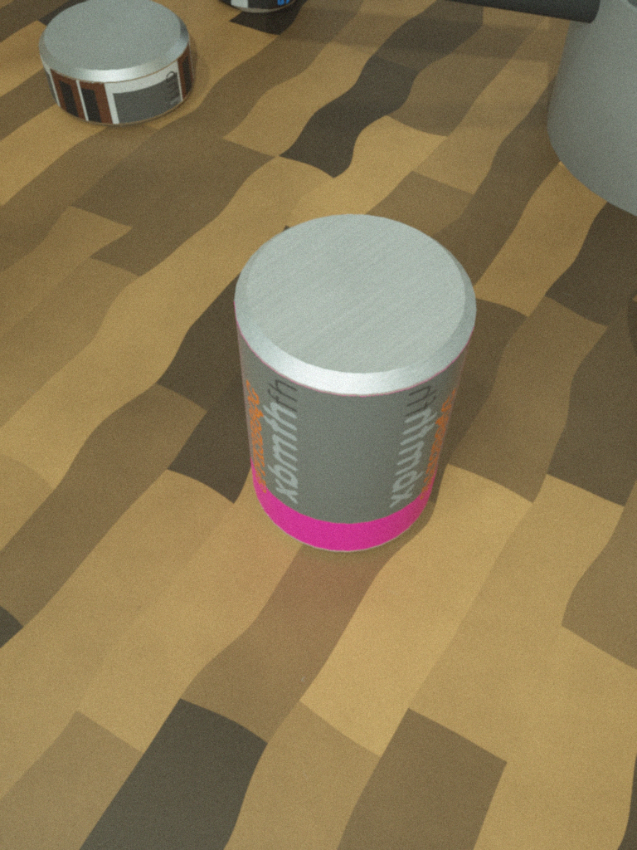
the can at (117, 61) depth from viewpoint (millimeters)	439
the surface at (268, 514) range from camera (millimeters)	315
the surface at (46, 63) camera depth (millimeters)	446
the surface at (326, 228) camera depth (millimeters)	257
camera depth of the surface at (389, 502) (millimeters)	282
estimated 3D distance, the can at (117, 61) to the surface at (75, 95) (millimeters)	31
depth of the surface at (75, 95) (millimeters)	447
